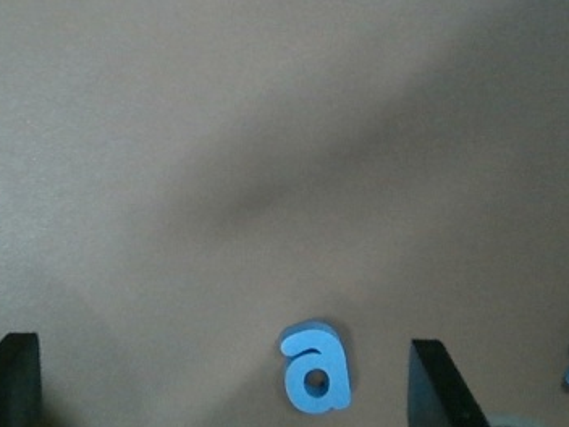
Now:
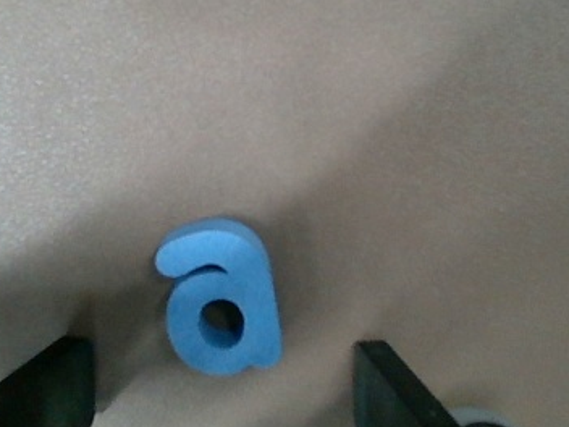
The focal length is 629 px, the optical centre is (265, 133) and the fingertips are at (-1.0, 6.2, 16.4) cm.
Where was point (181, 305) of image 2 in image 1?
[294, 372]
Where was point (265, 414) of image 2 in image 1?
out of view
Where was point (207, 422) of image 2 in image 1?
out of view
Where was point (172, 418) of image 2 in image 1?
out of view
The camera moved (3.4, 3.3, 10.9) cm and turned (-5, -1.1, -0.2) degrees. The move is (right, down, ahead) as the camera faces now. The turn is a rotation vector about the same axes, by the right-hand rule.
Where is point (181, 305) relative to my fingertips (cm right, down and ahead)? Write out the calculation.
Same point in image 1: (294, 372)
Lens distortion: small
Corrected for the turn = (294, 372) rotated by (5, 1.1, 0.2) degrees = (304, 311)
Shift in x = 304 - 181 = 123 px
Pixels from centre = 304 - 265 = 39 px
Depth = (focal length * move right - pixels from centre * move ahead) / shift = (629 * 3.4 - 39 * 10.9) / 123 = (2138.6 - 425.1) / 123 = 1713.5 / 123 = 13.9 cm
Right of the camera = (x - centre x) * depth / focal length = (181 - 265) * 13.9 / 629 = -1.9 cm
Down from the camera = (y - centre y) * depth / focal length = (305 - 133) * 13.9 / 629 = 3.8 cm
From the fingertips = (right, down, depth) - fingertips = (-1.9, 3.8, 13.9) - (-1.0, 6.2, 16.4) = (-0.9, -2.4, -2.5) cm
Between the fingers? no
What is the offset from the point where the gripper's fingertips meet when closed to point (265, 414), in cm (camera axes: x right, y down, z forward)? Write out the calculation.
Same point in image 1: out of view, so can't triangulate
Estimated depth ~ 14.5 cm
Right of the camera = (x - centre x) * depth / focal length = (265 - 265) * 14.5 / 629 = 0.0 cm
Down from the camera = (y - centre y) * depth / focal length = (414 - 133) * 14.5 / 629 = 6.5 cm
From the fingertips = (right, down, depth) - fingertips = (0.0, 6.5, 14.5) - (-1.0, 6.2, 16.4) = (1.0, 0.3, -1.9) cm
Between the fingers? yes
